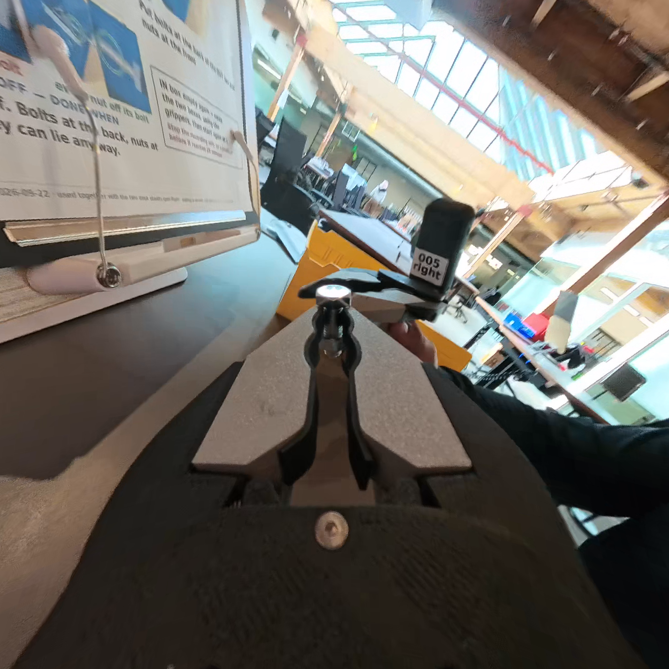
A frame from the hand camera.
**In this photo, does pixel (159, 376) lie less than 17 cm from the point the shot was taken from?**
no

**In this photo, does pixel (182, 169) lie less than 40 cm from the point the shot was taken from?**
yes

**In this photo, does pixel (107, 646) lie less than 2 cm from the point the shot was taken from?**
no

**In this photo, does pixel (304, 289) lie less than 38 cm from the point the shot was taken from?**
yes

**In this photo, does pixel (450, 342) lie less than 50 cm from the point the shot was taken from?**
yes

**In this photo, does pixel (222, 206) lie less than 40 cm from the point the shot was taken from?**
yes

